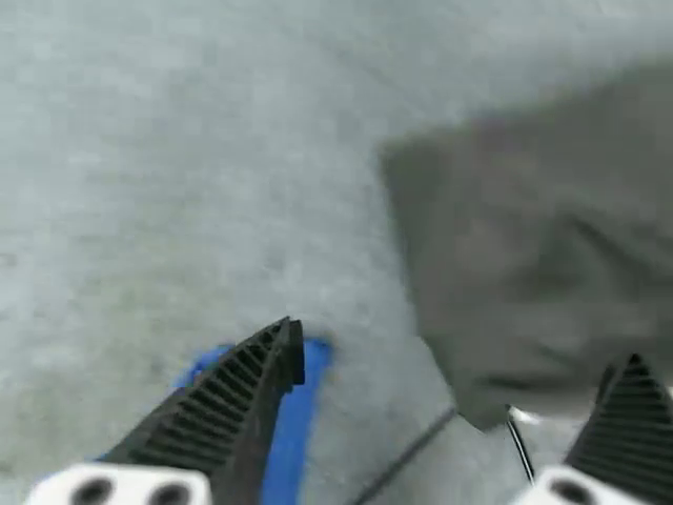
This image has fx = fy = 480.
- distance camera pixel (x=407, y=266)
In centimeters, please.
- ~25.0 centimeters.
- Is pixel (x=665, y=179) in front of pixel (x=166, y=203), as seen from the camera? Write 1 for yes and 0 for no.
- 1
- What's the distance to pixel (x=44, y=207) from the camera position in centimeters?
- ~28.5 centimeters.
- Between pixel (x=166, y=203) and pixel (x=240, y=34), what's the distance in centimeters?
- ~10.2 centimeters.
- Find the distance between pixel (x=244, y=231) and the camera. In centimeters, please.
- ~26.6 centimeters.
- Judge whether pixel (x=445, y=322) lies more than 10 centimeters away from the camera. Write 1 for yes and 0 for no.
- 1
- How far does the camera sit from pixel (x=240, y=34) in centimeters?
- ~26.1 centimeters.
